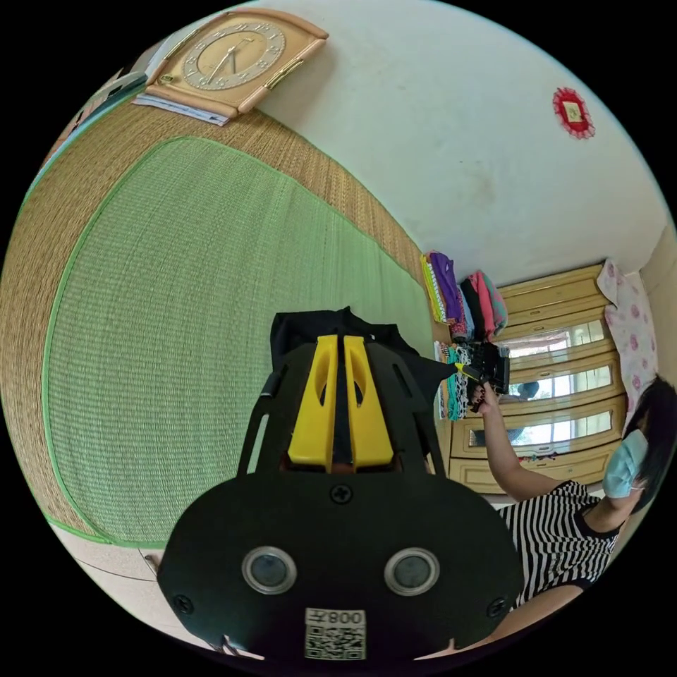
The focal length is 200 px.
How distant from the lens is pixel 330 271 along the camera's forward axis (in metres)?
0.450

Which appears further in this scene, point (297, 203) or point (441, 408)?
point (441, 408)

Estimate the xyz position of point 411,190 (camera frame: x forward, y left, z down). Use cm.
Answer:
(65.1, -29.6, -65.2)

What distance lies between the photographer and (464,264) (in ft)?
3.782

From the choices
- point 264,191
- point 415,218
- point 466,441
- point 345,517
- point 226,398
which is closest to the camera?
point 345,517

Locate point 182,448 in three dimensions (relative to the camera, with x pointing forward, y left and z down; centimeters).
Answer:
(18.7, 20.4, 13.1)

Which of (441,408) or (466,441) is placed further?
(466,441)

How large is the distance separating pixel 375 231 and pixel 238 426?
73.0 cm

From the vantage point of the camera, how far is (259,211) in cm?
32.4

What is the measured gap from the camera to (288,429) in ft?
0.228

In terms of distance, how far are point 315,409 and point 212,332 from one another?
0.809 ft

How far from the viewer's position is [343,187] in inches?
21.91

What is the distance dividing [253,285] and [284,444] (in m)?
0.304

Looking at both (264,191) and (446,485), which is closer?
(446,485)

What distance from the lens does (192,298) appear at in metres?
0.231

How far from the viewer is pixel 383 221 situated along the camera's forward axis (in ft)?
2.417

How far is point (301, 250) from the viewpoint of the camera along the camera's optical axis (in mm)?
396

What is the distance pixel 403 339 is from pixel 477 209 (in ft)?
2.539

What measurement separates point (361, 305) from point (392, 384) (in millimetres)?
455

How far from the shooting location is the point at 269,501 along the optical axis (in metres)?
0.044

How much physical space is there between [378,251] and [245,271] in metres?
0.494

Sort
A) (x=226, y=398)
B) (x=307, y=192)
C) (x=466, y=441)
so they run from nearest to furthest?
(x=226, y=398)
(x=307, y=192)
(x=466, y=441)

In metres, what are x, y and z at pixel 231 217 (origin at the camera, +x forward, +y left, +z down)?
(0.281, 0.196, -0.230)
